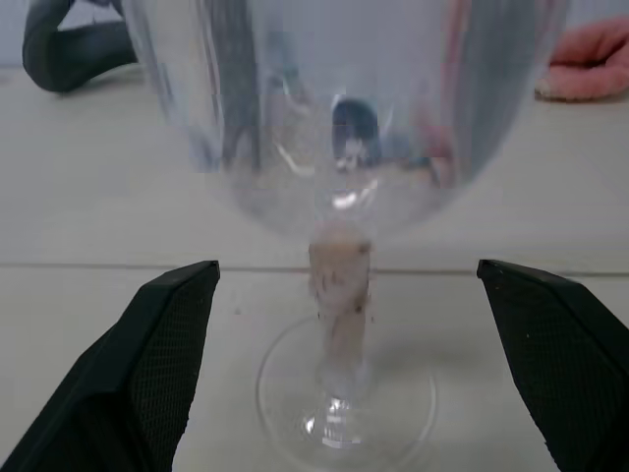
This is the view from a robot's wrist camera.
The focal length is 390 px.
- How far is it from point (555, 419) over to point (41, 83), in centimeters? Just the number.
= 49.3
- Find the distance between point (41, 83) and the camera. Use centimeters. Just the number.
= 39.2
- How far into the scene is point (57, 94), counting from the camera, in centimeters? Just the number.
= 43.4
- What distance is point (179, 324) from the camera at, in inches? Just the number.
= 2.9
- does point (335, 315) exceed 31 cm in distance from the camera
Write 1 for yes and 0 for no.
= 0
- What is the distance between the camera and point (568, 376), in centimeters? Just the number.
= 6.8
